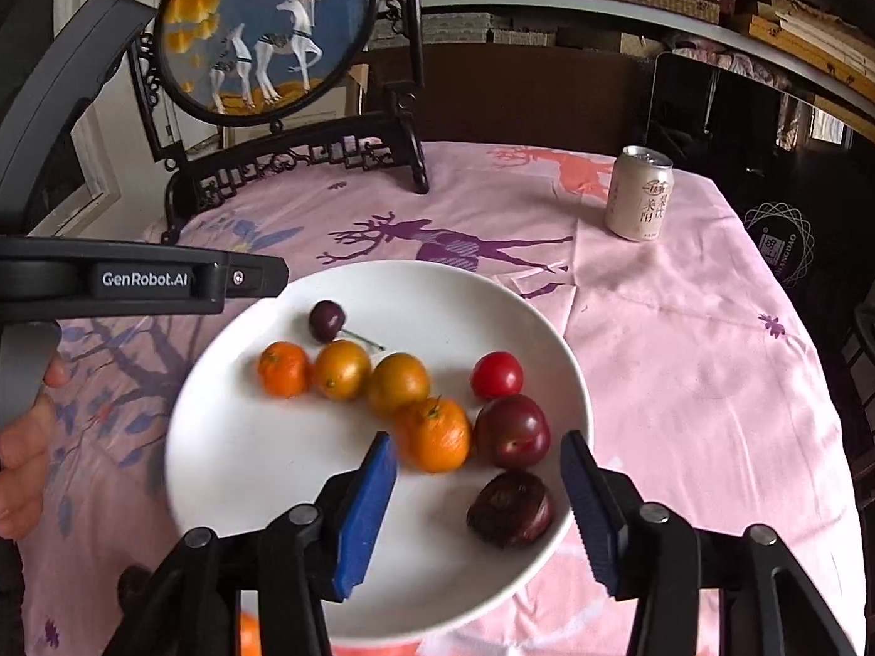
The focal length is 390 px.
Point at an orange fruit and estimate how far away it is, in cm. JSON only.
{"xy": [431, 435], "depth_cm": 18.3}
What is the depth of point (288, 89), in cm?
36.7
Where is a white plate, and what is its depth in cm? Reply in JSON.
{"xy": [247, 454], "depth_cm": 20.3}
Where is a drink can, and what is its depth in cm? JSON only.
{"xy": [641, 185], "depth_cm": 32.7}
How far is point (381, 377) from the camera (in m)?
0.21
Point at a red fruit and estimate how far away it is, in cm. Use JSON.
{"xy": [498, 375], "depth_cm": 21.6}
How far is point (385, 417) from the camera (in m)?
0.22
